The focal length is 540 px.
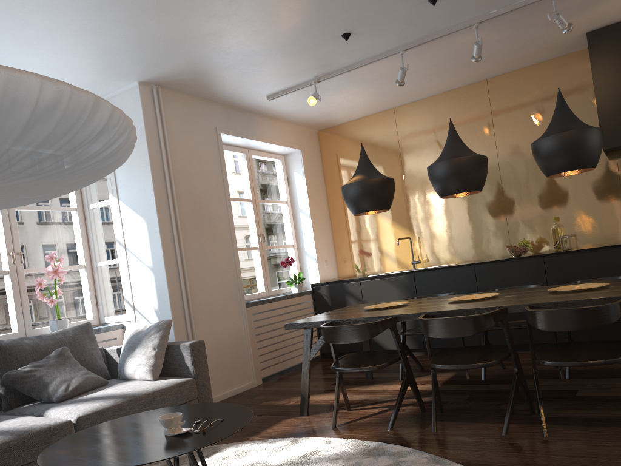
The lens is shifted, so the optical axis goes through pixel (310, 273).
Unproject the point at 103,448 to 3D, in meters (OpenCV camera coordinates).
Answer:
(-0.79, 0.67, 2.05)

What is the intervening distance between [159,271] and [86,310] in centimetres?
2908

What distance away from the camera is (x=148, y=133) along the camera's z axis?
4.47 m

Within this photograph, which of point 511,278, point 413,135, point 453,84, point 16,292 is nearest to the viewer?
point 16,292

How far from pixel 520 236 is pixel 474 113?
1415mm

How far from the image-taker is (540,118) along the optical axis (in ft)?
17.9

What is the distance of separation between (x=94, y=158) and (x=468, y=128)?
15.9ft

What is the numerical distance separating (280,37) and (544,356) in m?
2.88

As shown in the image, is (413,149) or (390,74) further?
(413,149)

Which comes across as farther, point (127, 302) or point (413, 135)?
point (413, 135)

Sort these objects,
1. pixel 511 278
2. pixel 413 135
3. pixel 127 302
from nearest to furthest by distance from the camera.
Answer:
pixel 127 302 < pixel 511 278 < pixel 413 135

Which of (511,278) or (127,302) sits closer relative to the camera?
(127,302)

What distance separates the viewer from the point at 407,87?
5.58 meters

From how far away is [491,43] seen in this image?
186 inches

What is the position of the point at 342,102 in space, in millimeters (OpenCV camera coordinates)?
(344, -1843, 5799)

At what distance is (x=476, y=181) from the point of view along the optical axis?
3.59 metres

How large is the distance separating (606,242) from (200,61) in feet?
13.5

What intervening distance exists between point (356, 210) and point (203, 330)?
69.4 inches

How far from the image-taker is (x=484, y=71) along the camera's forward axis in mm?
5449

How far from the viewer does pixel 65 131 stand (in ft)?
5.08

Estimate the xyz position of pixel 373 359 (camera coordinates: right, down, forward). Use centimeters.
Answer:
(41, 57, 354)

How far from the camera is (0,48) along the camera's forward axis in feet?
11.7

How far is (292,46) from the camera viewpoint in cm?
418
